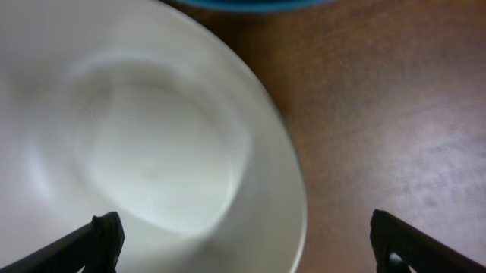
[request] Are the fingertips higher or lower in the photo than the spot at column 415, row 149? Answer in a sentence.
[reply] The fingertips are lower in the photo.
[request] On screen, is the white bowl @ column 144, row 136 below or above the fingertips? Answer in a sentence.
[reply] The white bowl @ column 144, row 136 appears above the fingertips in the photo.
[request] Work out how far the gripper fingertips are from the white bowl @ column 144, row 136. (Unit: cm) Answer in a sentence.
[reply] It's 10.5 cm.
